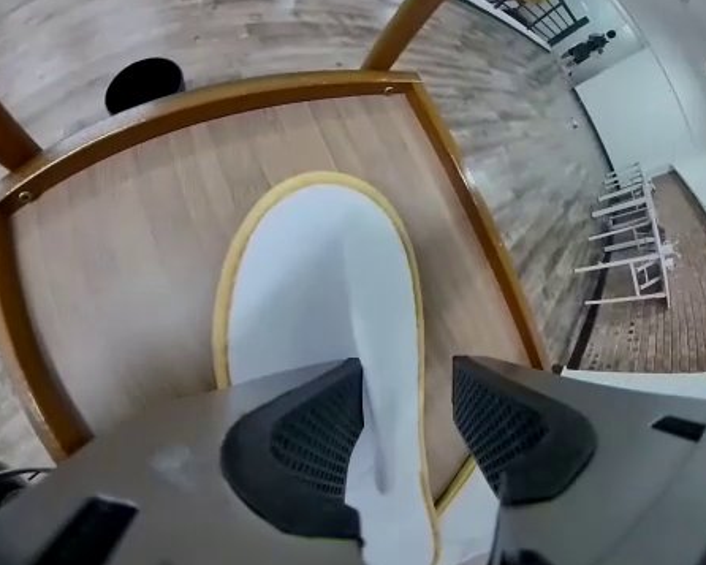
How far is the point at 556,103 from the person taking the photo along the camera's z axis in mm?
2052

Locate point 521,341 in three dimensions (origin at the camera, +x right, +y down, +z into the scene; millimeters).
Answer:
(144, 57, 179)

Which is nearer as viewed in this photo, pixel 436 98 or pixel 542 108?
pixel 436 98

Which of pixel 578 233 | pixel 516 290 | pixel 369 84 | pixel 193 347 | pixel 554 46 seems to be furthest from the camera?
pixel 554 46

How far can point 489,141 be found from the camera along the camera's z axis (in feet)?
4.025

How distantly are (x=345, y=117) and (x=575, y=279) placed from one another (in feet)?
7.598

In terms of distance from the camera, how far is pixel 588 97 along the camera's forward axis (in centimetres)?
253.0

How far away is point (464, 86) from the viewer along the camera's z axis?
47.30 inches

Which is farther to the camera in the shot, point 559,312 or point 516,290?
point 559,312

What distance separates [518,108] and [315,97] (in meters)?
2.476

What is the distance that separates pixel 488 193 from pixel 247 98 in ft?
4.559

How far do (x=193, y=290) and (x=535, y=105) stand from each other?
3201 mm

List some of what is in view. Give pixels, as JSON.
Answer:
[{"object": "white slipper", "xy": [312, 298]}]

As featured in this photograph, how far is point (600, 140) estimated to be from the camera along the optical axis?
2798 mm

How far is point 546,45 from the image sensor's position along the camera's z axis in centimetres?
244.1

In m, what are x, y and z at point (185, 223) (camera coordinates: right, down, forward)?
(-0.076, -0.024, 0.100)

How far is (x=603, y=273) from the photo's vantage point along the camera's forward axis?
1733 mm

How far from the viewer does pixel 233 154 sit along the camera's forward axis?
10.8cm
